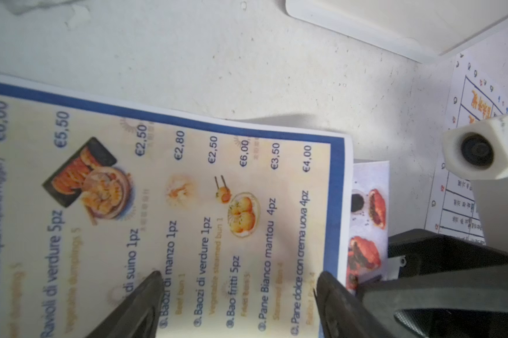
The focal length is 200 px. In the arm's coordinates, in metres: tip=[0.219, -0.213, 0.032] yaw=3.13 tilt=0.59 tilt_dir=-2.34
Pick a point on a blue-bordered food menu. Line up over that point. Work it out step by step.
Blue-bordered food menu: pixel (179, 196)
Spot straight below the gripper: (235, 271)
Error right in the picture ≈ -0.026 m
Error up in the picture ≈ 0.039 m
Picture right, in the arm's axes = (cos(yaw), sin(yaw)) = (cos(3.13), sin(3.13)) = (-1.000, 0.012)
Picture up, in the arm's axes = (-sin(yaw), cos(yaw)) = (-0.012, -1.000)
Move = error right × picture right + error up × picture up = -0.026 × (-1.000, 0.012) + 0.039 × (-0.012, -1.000) = (0.026, -0.039) m
Goal = tip + move = (0.219, -0.213) + (0.026, -0.039) = (0.245, -0.252) m
Distance to move = √(0.026² + (-0.039)²) = 0.047 m
Lined up before moving (within 0.02 m)? 0.047 ≥ 0.02, so no
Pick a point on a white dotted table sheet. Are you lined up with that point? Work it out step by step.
White dotted table sheet: pixel (464, 99)
Spot straight below the gripper: (235, 271)
Error right in the picture ≈ 0.265 m
Error up in the picture ≈ 0.114 m
Picture right, in the arm's axes = (cos(yaw), sin(yaw)) = (cos(3.13), sin(3.13)) = (-1.000, 0.012)
Picture up, in the arm's axes = (-sin(yaw), cos(yaw)) = (-0.012, -1.000)
Move = error right × picture right + error up × picture up = 0.265 × (-1.000, 0.012) + 0.114 × (-0.012, -1.000) = (-0.266, -0.111) m
Goal = tip + move = (0.219, -0.213) + (-0.266, -0.111) = (-0.047, -0.324) m
Distance to move = √((-0.266)² + (-0.111)²) = 0.288 m
Lined up (within 0.02 m)? 0.288 ≥ 0.02, so no
